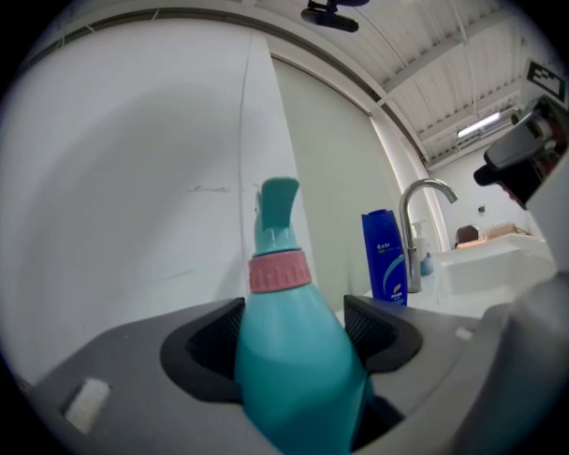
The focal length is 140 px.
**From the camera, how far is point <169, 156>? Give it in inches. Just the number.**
6

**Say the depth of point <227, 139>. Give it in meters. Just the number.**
0.19

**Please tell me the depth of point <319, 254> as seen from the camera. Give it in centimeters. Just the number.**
38

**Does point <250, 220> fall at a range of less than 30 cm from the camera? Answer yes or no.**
Yes

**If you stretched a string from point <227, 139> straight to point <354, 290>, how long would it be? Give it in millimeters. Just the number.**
513

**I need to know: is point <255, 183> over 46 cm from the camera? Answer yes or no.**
No

